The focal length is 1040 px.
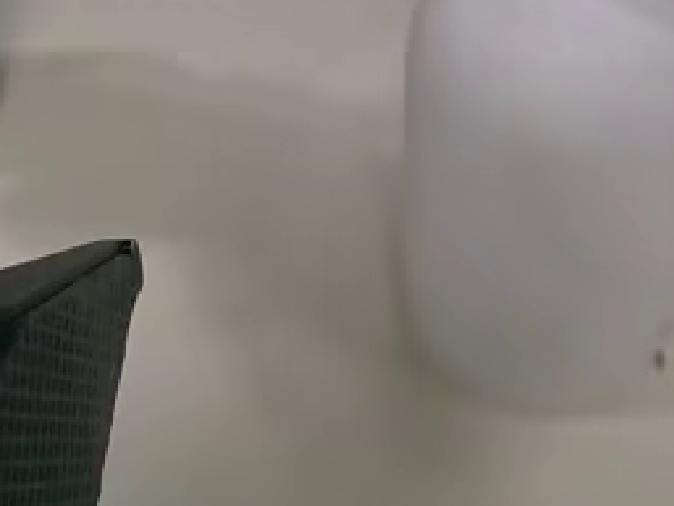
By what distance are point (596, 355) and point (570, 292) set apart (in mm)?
23

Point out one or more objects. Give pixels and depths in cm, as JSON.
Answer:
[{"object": "bottle vase", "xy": [567, 179], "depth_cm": 22.7}]

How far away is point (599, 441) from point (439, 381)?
0.150 ft

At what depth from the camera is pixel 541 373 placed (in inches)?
10.44

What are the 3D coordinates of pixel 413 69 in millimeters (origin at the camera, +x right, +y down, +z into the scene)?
(18, -44, 244)

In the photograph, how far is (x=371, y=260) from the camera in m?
0.317

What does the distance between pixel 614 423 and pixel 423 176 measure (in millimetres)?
83

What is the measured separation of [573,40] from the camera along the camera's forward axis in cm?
21.3

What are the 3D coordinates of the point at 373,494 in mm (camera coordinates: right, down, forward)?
(10, 59, 260)

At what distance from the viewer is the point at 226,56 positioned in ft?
1.304

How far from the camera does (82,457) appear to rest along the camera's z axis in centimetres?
9.0

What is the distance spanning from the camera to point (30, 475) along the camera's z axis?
0.077 metres

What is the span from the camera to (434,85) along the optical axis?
23.6 centimetres

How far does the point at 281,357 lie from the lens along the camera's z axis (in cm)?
29.2

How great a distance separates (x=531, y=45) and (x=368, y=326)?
0.110m
